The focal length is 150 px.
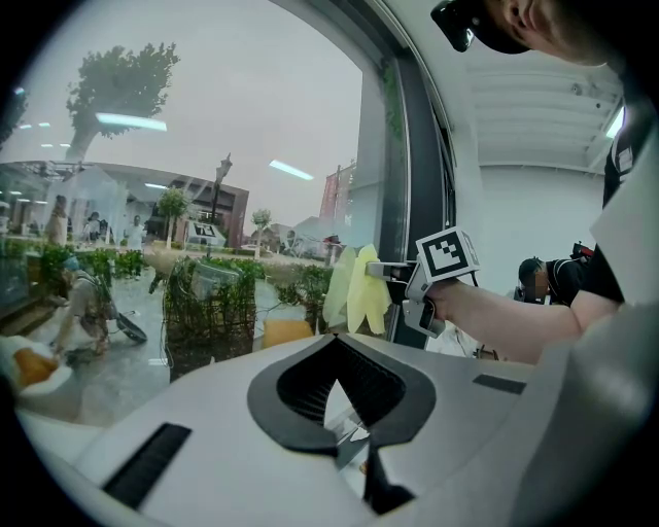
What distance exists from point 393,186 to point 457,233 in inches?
17.81

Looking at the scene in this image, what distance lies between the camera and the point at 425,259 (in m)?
0.203

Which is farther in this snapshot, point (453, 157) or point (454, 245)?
point (453, 157)

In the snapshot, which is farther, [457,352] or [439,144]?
[457,352]

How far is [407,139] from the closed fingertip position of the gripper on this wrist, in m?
0.768

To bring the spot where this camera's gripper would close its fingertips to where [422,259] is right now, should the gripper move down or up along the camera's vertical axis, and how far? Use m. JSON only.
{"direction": "up", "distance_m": 0.055}

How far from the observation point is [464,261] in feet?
0.558

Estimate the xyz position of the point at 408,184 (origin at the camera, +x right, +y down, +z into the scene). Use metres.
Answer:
(0.292, -0.293, 0.524)

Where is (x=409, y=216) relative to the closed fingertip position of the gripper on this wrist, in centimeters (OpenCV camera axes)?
(27.8, -21.8, 41.6)

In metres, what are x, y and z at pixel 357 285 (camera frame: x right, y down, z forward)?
(0.055, 0.051, 0.319)

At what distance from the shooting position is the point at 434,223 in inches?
18.79

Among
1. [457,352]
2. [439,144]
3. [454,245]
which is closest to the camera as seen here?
[454,245]

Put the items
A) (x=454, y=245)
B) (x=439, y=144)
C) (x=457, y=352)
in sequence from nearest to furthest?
(x=454, y=245) < (x=439, y=144) < (x=457, y=352)

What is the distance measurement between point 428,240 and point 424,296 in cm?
8.7

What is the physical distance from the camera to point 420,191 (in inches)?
19.91

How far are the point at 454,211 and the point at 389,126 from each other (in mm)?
1020

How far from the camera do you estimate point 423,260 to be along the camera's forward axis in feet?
0.670

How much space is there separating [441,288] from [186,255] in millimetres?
443

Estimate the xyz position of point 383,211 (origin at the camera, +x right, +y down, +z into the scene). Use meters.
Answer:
(0.203, -0.195, 0.577)

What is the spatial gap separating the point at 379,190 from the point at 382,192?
0.015m

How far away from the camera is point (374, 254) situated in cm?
32.7

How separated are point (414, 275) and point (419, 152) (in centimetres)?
58.9

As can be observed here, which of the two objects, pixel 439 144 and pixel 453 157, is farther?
pixel 453 157

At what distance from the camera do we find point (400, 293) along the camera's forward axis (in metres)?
0.285

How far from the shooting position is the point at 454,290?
19.5 cm

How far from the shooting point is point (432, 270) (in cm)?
19.4
